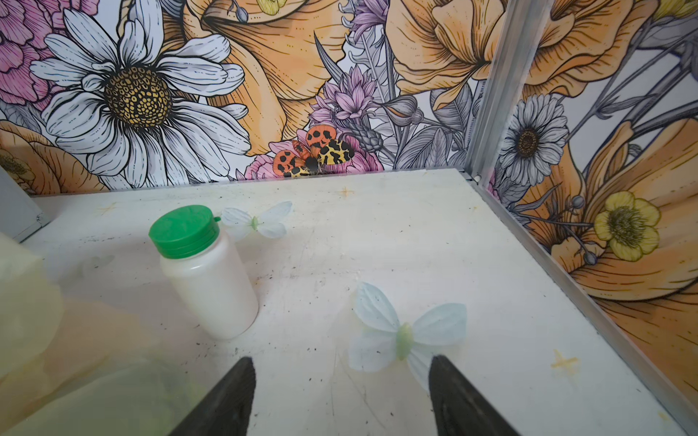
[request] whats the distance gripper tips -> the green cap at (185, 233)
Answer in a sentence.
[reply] Distance is 5.2 in.
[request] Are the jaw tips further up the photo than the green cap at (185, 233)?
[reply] No.
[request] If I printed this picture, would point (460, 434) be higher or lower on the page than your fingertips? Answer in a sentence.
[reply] In the picture, point (460, 434) appears lower than the fingertips.
